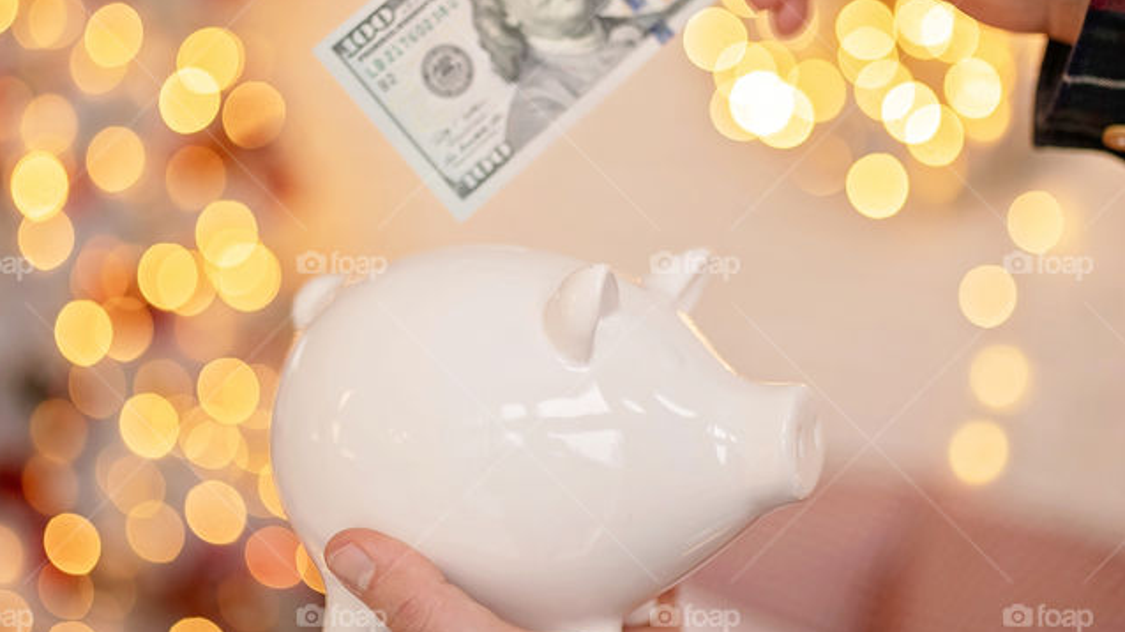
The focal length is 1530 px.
Quick one: depth of the piggy bank snout in centimeters?
47.1 cm
What is the depth value of the piggy bank ear seen at (x=580, y=311) in centimeters?
45.2 cm
How far does the camera sit from the white ceramic piggy bank seen at (x=527, y=433) in centimeters?
45.9 cm
distance camera point (x=377, y=461)
Report lengths in centimeters.
46.8 cm
